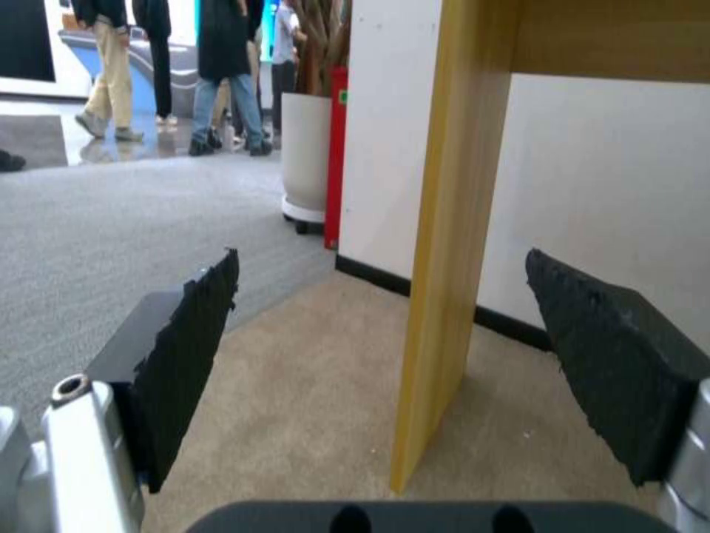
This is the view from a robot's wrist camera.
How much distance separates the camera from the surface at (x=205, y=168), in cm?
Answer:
Roughly 271.2 cm.
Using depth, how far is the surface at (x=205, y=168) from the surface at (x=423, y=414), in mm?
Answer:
Roughly 2540 mm.
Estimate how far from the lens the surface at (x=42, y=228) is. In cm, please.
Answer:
Roughly 141.2 cm.
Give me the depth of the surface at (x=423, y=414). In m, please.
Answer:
Roughly 0.643 m.
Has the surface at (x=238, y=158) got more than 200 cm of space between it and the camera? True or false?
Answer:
True.
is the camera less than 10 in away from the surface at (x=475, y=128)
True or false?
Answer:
False.
